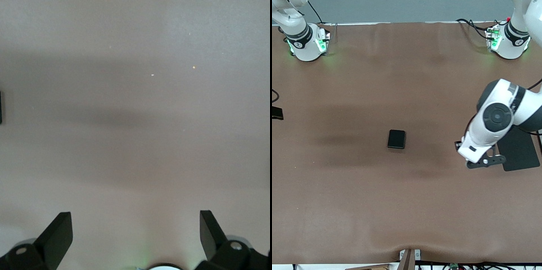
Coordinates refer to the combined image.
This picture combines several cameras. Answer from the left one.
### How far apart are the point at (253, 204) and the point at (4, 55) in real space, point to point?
66.2 centimeters

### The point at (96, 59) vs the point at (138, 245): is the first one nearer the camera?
yes

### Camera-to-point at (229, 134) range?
46.6 centimeters

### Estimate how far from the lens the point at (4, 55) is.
46.3 centimeters

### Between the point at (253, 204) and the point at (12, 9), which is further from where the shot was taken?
the point at (253, 204)

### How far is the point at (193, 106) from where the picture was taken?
45.4 centimeters

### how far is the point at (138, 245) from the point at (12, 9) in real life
64.2 centimeters

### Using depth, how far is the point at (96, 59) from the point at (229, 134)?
32.2 centimeters

